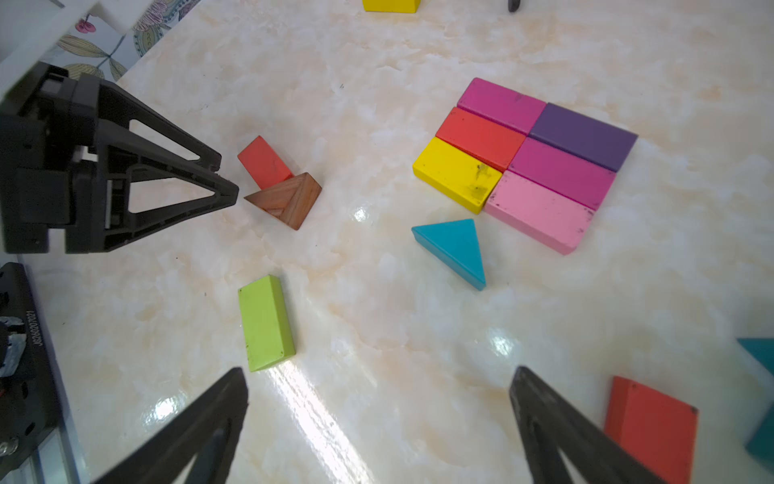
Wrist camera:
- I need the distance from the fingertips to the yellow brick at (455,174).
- 0.153 m
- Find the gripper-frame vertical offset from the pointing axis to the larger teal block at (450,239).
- 0.007 m up
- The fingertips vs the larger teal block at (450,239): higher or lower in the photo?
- lower
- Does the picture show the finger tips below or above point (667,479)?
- above
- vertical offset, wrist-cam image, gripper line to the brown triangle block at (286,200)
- 0.013 m up
